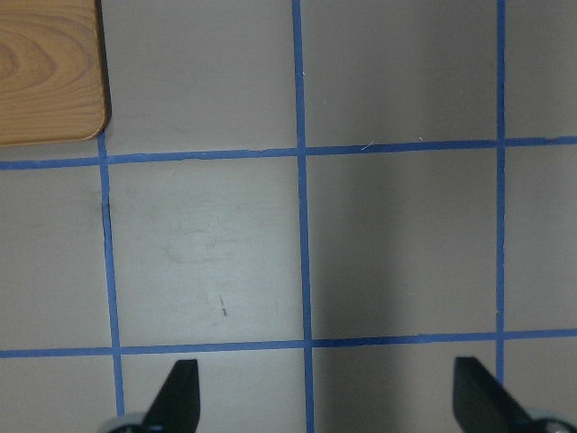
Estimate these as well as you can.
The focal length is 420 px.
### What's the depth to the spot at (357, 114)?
That's 50 cm.

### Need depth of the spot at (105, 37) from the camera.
The camera is 50 cm from the spot at (105, 37).

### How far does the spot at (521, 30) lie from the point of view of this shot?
The camera is 49 cm from the spot at (521, 30).

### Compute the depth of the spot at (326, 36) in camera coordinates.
The camera is 50 cm from the spot at (326, 36).

